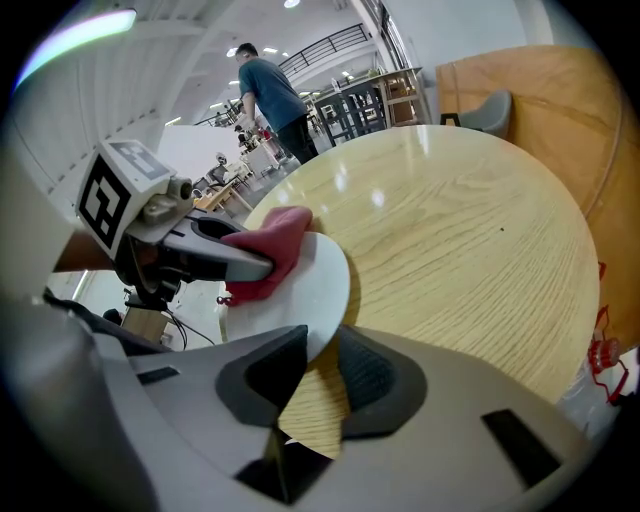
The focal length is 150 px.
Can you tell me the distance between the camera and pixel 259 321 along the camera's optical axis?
147mm

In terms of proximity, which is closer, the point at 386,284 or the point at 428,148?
the point at 386,284

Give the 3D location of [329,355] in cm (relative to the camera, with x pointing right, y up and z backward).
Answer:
(0.7, -8.9, -11.0)

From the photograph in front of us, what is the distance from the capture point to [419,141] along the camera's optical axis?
22.9cm

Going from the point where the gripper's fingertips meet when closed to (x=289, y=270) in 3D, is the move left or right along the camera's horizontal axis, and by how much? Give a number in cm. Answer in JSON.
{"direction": "left", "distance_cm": 2.9}

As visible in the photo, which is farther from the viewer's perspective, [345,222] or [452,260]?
[345,222]

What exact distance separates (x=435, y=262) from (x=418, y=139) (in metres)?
0.299

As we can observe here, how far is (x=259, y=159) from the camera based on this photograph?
304.8 centimetres

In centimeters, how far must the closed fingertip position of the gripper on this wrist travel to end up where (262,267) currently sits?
7.8

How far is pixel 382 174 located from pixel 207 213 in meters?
0.257

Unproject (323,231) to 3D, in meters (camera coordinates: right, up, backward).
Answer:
(0.003, 0.024, -0.187)

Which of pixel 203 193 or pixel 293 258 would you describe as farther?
pixel 203 193

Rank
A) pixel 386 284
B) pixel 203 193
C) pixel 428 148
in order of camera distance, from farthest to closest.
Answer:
pixel 203 193
pixel 428 148
pixel 386 284

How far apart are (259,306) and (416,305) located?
0.509 ft

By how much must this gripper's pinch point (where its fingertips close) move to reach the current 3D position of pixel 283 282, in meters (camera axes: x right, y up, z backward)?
(-0.035, 0.017, -0.057)

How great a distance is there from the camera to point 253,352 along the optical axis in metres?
0.062

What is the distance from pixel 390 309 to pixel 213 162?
6.113 meters

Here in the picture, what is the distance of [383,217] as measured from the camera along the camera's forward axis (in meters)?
0.155

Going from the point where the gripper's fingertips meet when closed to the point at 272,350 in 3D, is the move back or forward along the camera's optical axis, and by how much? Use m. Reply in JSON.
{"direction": "back", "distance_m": 0.038}

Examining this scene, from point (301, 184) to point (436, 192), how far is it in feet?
0.913

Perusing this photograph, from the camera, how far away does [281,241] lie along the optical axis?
16.2cm

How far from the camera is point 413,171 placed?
0.180 meters

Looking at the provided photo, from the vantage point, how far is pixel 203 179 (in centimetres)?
358.5

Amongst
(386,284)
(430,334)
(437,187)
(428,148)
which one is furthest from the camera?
(428,148)

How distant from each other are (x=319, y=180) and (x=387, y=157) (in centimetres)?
14.3

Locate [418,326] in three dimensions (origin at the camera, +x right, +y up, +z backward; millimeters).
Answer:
(65, -51, -82)

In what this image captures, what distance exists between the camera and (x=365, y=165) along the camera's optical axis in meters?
0.252
